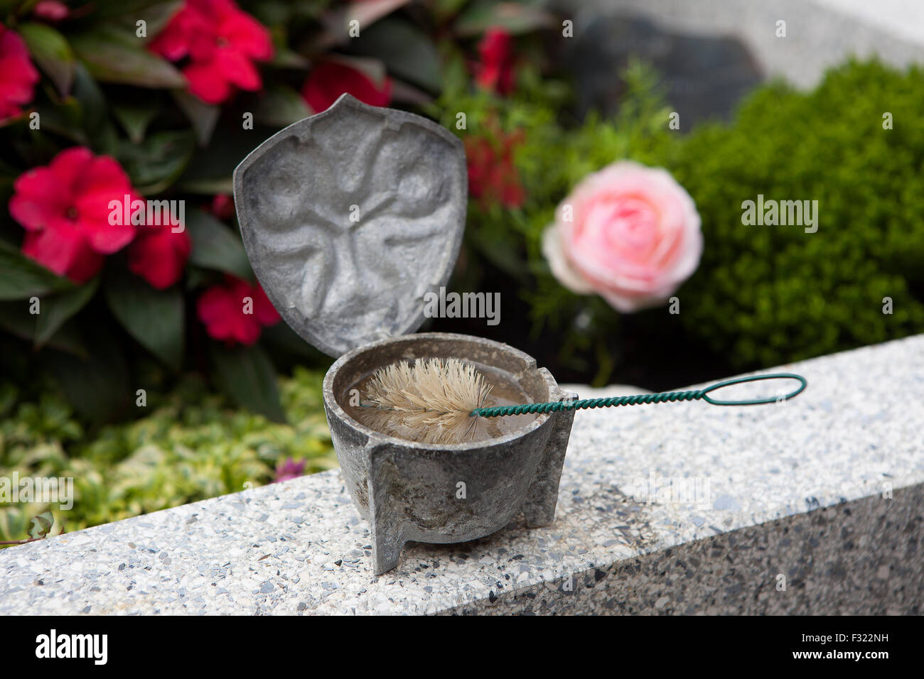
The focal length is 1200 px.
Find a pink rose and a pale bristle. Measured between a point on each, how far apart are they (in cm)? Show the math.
Pink rose: pixel (625, 236), depth ≈ 68.3 cm
Pale bristle: pixel (425, 400), depth ≈ 45.5 cm
Offset in the image plane ≈ 13.5 cm
Depth offset = 68.3 - 45.5 = 22.8 cm
Total distance = √(offset in the image plane² + depth offset²) = √(13.5² + 22.8²) = 26.5 cm
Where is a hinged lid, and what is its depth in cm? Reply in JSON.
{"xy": [352, 220], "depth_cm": 49.8}
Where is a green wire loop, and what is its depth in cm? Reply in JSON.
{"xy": [640, 397], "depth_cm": 43.9}
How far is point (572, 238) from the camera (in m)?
0.70
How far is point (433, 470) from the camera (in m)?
0.43
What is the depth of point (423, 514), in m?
0.45
